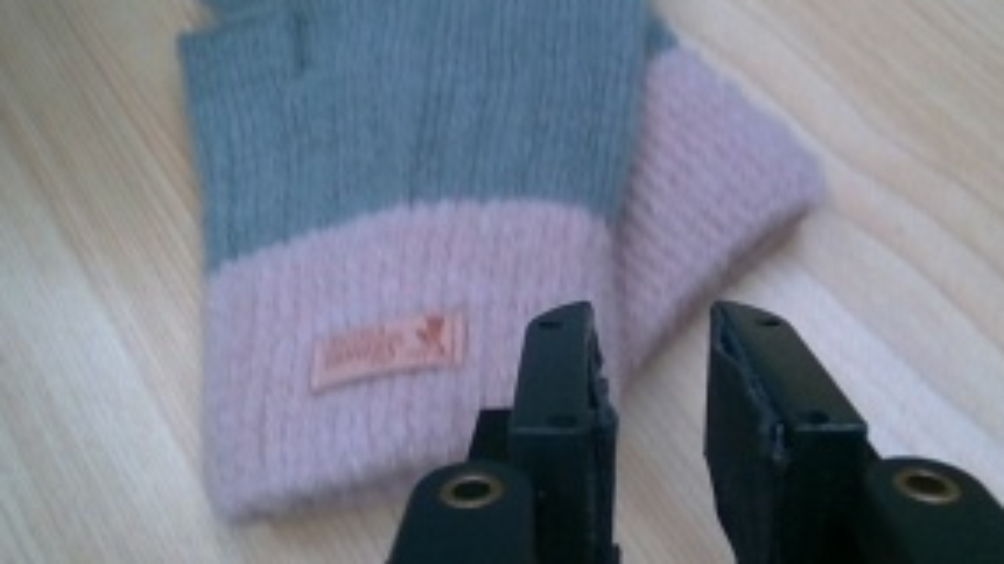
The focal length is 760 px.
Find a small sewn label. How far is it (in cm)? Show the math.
Position in the image: (404, 345)
Edge pixels: (311, 364), (462, 335)
Span in the image = √((462 - 311)² + (364 - 335)²) = 154 px
True span ≈ 3.0 cm
Distance from the camera = focal length × true span / span in the image = 760 × 3.0 / 154 = 14.8 cm
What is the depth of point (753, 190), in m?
0.168
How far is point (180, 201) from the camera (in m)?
0.179
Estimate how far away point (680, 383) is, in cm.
16.3
